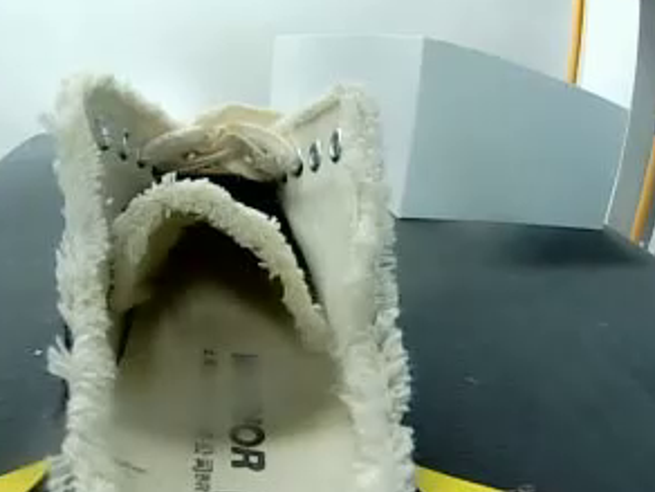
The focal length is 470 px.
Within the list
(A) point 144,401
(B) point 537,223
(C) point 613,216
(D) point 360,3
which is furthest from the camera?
(C) point 613,216

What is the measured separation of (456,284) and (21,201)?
0.320 m

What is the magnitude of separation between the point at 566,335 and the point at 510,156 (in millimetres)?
195

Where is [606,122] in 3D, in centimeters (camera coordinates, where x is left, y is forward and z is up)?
(-29.5, 41.6, 13.3)

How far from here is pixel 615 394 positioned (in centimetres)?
19.1

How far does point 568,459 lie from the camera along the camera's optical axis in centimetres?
14.9

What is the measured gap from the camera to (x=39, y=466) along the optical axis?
3.40 inches

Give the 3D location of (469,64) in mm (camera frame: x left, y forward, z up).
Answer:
(-114, 335, 140)

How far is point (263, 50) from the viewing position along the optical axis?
1.474m

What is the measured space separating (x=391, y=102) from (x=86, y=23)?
1308 mm

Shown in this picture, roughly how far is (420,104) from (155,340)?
26.9 cm

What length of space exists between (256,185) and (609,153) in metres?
0.420

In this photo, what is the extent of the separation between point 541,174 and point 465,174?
94 millimetres

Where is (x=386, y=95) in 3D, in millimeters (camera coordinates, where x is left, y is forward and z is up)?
(-52, 371, 122)

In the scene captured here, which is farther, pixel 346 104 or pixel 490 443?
pixel 490 443

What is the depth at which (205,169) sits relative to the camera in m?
0.195

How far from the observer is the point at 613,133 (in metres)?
0.428

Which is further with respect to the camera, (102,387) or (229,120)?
(229,120)

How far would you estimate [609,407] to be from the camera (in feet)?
0.595

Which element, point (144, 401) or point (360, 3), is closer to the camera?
point (144, 401)

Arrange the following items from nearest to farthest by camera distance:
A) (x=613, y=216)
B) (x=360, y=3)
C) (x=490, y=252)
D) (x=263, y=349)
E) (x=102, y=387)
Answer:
(x=102, y=387), (x=263, y=349), (x=490, y=252), (x=360, y=3), (x=613, y=216)

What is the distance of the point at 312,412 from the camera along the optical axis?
0.405 ft

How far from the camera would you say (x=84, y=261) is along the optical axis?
0.304 ft
